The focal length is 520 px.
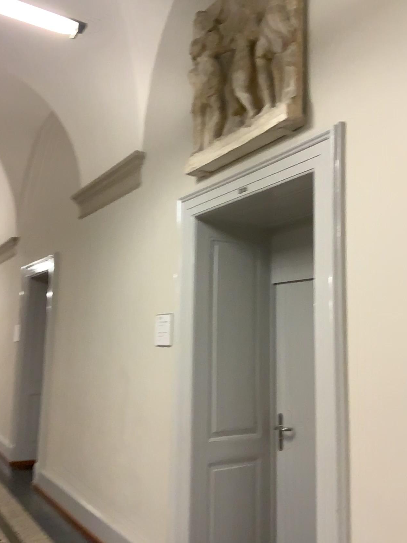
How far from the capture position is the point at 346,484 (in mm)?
2062

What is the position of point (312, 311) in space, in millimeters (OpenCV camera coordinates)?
(625, 231, 2979)

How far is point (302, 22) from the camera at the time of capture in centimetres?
253

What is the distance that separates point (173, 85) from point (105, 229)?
1459 mm

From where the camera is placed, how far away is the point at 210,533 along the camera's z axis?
3.14 m

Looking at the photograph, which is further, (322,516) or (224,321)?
(224,321)

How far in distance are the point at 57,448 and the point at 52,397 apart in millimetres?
431

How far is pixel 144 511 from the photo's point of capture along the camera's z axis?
3465mm

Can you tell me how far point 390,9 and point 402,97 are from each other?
400mm

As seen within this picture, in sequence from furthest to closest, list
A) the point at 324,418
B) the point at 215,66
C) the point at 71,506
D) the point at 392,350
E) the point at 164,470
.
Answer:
the point at 71,506, the point at 164,470, the point at 215,66, the point at 324,418, the point at 392,350

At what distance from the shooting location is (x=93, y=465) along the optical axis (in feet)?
14.2

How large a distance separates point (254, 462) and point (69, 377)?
6.29 feet

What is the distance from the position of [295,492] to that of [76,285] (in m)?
2.57

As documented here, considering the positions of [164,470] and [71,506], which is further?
[71,506]

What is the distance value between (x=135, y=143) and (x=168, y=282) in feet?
4.06

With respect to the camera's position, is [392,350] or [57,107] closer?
[392,350]

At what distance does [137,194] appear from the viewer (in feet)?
13.3

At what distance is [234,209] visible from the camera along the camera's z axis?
3.10 meters

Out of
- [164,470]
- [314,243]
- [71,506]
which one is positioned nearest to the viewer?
[314,243]

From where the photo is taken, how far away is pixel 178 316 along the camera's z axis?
326 cm

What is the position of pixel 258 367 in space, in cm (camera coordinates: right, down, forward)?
(36, 63, 341)

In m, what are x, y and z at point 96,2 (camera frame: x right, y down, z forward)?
(-0.81, -2.02, 3.89)

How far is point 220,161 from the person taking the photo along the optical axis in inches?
119
